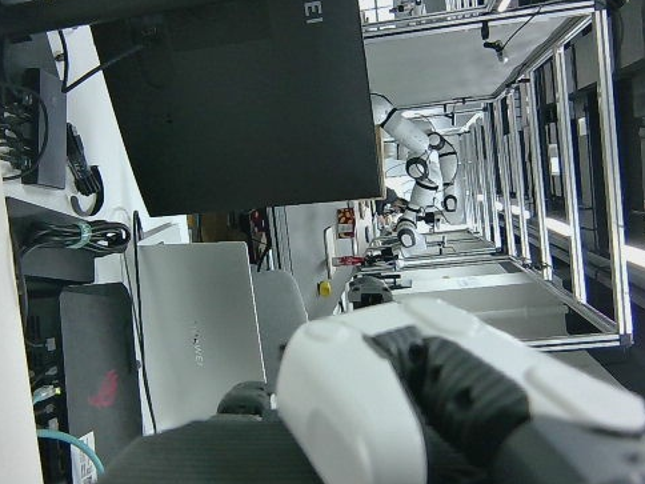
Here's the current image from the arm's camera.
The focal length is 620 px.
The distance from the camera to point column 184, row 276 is 0.93 m.
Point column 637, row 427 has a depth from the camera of 0.08 m.
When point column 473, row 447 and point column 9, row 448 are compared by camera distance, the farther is point column 9, row 448.
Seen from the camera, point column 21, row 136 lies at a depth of 0.68 m.
